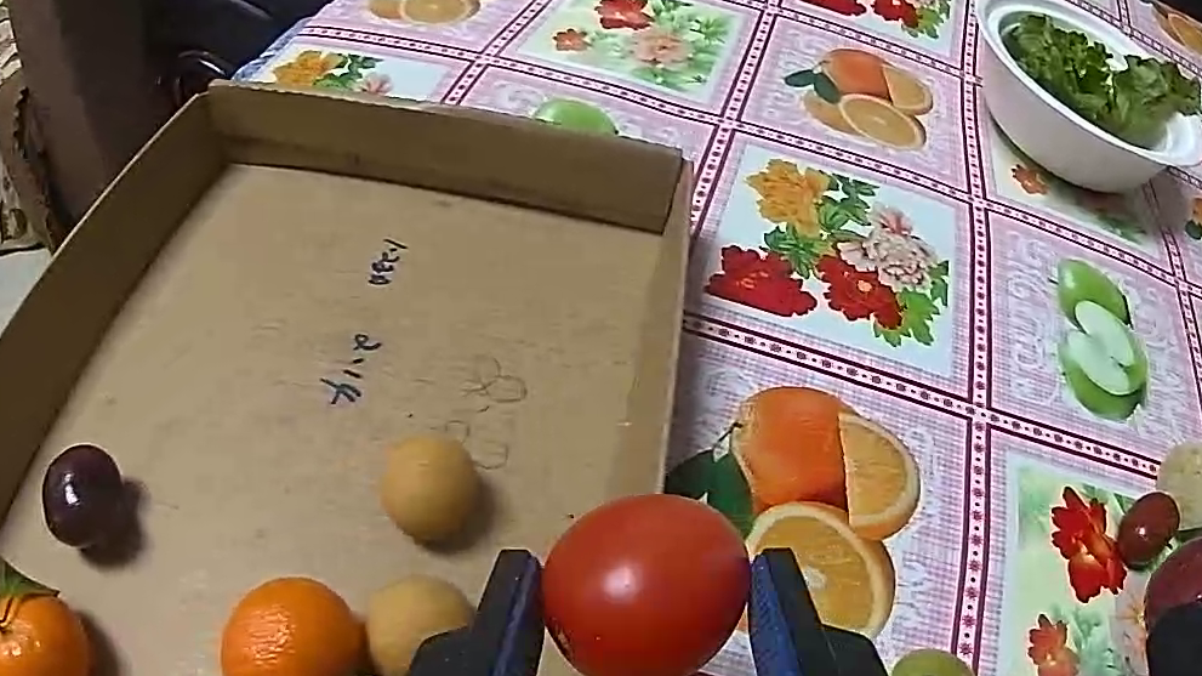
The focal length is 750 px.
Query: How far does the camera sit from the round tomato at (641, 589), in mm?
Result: 106 mm.
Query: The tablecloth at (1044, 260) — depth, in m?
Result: 0.300 m.
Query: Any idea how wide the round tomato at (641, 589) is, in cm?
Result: 3.3 cm.
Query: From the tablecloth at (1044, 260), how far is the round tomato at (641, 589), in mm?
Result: 278 mm.
